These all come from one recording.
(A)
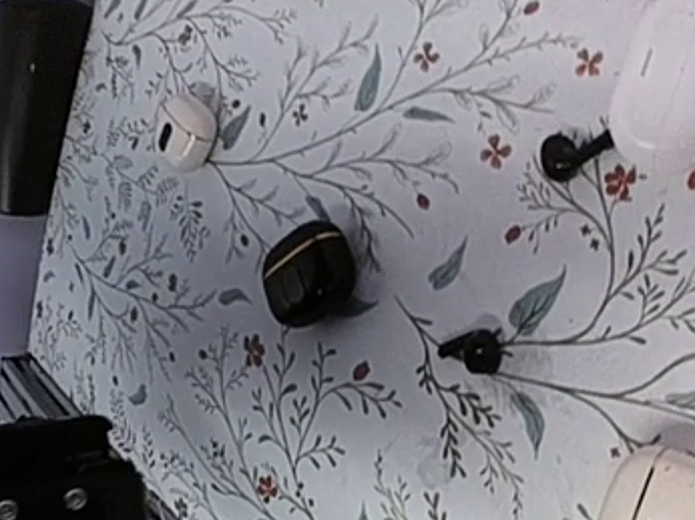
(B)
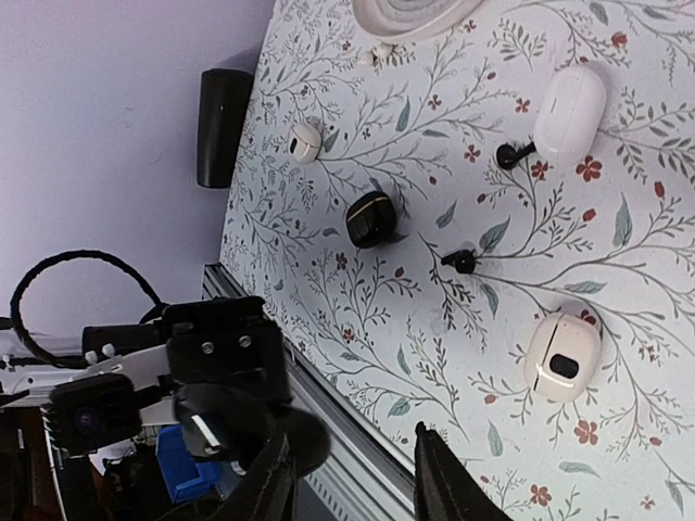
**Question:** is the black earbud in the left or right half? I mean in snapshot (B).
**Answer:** right

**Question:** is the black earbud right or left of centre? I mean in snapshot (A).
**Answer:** right

